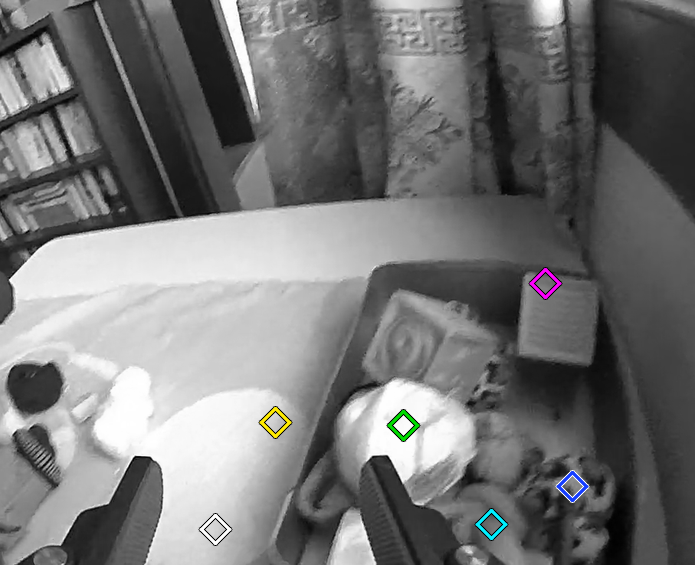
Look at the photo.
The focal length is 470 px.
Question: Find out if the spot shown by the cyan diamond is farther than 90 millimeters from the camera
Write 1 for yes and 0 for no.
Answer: 1

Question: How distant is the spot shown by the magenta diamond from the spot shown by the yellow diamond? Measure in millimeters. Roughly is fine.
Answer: ~209 millimeters

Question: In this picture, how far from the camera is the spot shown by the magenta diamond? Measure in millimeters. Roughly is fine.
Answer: ~292 millimeters

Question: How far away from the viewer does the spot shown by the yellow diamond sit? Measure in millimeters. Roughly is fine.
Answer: ~320 millimeters

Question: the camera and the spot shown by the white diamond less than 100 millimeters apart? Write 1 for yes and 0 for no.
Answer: 0

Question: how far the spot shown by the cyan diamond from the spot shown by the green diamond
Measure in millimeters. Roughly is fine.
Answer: ~62 millimeters

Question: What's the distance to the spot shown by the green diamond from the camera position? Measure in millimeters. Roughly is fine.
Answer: ~208 millimeters

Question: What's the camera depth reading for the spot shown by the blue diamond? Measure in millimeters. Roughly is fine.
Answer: ~198 millimeters

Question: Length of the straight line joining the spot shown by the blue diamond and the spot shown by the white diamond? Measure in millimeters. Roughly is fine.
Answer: ~209 millimeters

